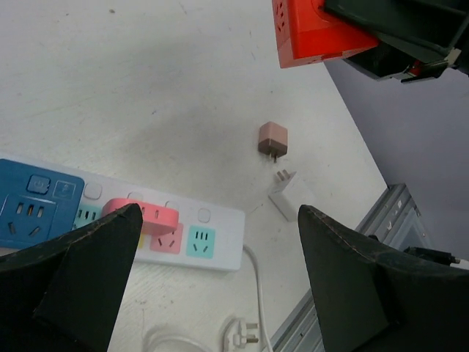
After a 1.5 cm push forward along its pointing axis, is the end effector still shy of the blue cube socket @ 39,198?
Yes.
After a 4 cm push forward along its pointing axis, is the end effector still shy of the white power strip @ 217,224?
Yes.
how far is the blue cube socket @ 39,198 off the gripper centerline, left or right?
13.2 cm left.
